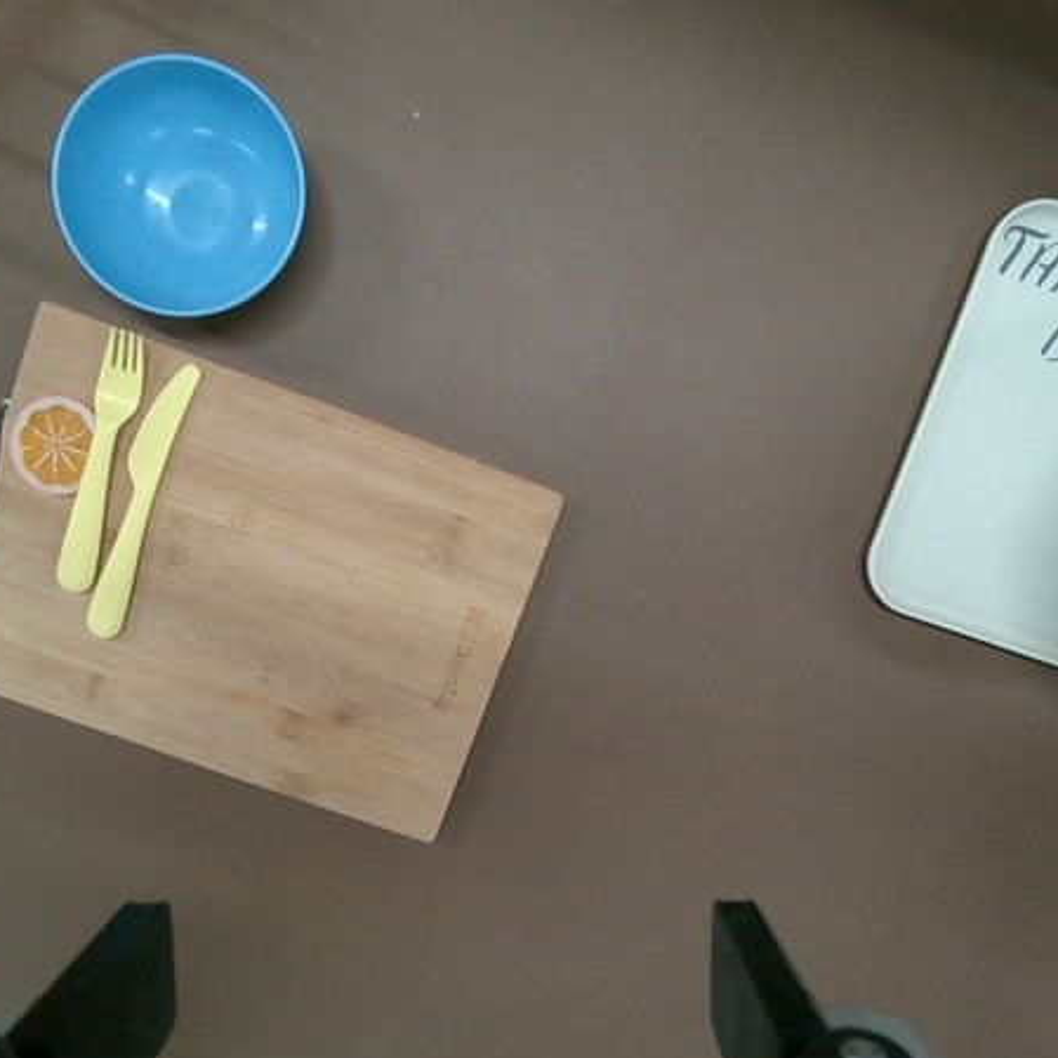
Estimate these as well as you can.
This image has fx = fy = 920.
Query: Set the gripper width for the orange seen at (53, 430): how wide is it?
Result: 0.045 m.
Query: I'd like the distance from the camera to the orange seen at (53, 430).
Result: 0.539 m.
